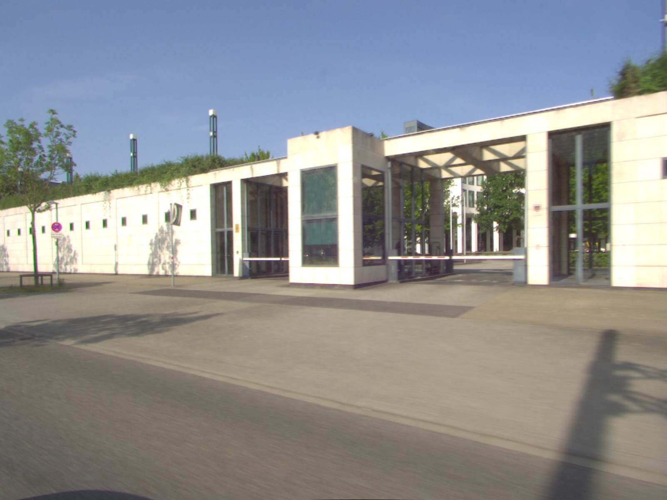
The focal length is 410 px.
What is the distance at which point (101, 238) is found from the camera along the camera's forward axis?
97.4 ft

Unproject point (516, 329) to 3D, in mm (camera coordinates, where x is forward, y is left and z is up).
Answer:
(7406, -3416, -1432)

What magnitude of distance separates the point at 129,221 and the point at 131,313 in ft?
61.7

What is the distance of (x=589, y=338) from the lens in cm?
653

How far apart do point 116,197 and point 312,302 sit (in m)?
22.3

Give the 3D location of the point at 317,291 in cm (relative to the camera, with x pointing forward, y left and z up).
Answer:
(1440, 56, -142)

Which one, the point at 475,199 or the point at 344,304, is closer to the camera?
the point at 344,304

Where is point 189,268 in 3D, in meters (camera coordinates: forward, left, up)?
(23.93, 8.19, -1.05)

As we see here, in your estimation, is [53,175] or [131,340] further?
[53,175]

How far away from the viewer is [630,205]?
455 inches

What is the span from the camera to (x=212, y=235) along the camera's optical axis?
74.9 feet

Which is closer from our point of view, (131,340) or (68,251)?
(131,340)

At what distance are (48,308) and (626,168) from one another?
17403 mm

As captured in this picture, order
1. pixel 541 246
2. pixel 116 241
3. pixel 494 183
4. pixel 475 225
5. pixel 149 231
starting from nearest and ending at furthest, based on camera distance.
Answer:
pixel 541 246 < pixel 149 231 < pixel 116 241 < pixel 494 183 < pixel 475 225

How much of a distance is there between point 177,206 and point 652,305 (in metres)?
20.3

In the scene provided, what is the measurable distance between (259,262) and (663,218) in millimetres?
17274

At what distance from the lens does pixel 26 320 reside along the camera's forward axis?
10374 mm

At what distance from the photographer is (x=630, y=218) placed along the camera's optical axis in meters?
11.6

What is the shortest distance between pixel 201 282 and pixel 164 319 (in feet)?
33.4

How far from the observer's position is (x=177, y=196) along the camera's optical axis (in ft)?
80.7

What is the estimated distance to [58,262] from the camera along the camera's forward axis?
3370 centimetres

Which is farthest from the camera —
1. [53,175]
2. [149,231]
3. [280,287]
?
[149,231]

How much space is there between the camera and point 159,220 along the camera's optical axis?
84.1ft
